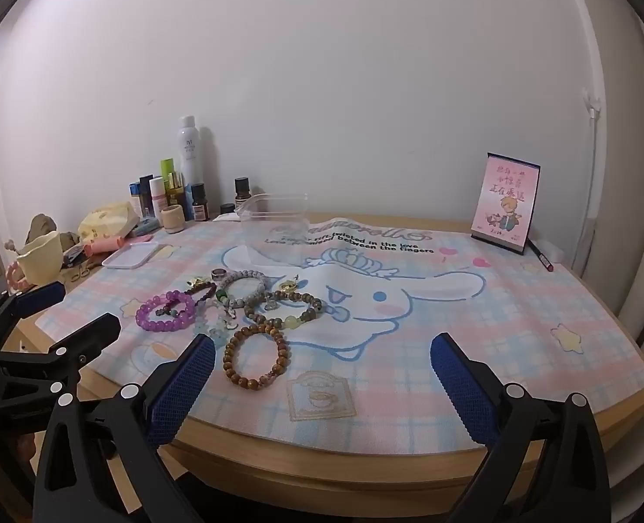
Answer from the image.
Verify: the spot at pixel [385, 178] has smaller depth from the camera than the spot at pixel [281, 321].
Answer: no
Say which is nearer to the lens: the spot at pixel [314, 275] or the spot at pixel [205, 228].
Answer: spot at pixel [314, 275]
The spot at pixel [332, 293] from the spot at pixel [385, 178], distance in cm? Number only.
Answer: 34.1
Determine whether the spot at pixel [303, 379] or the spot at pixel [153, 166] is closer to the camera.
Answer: spot at pixel [303, 379]
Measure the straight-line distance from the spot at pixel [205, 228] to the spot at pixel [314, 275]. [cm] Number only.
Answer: 28.3
